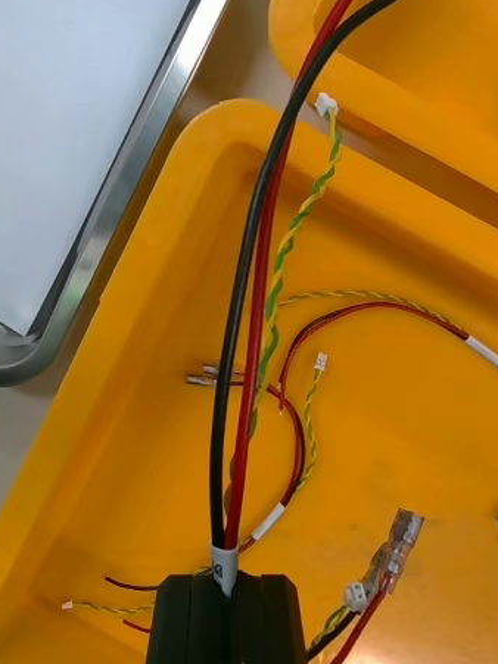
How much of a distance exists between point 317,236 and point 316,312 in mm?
36

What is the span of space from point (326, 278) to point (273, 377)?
55 millimetres

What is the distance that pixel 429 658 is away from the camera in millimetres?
313

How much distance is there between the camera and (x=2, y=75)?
10.60 inches

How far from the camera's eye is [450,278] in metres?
0.269

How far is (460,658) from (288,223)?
24.3 centimetres

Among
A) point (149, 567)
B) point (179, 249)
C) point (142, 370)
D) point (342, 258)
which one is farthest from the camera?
point (149, 567)

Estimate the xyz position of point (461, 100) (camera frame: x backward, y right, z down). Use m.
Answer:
(-0.254, 0.094, -0.102)

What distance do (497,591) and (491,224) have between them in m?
0.195

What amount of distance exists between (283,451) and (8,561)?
136 millimetres

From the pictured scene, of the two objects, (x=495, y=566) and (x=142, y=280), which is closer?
(x=142, y=280)

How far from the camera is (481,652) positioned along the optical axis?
309mm

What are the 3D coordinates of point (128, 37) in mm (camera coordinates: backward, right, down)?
(-260, -55, -136)

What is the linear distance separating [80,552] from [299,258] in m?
0.201

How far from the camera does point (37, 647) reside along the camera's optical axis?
305 mm

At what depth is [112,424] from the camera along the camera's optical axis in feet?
0.987

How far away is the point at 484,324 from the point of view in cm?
27.3

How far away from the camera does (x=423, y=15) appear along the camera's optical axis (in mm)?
248

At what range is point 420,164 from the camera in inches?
9.35

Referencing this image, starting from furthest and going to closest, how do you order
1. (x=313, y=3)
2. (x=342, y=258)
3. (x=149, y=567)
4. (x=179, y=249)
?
(x=149, y=567) > (x=342, y=258) > (x=179, y=249) > (x=313, y=3)

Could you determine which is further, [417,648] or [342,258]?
[417,648]

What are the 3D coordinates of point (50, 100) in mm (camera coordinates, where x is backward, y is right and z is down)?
(-270, -95, -111)

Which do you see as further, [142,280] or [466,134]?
[142,280]
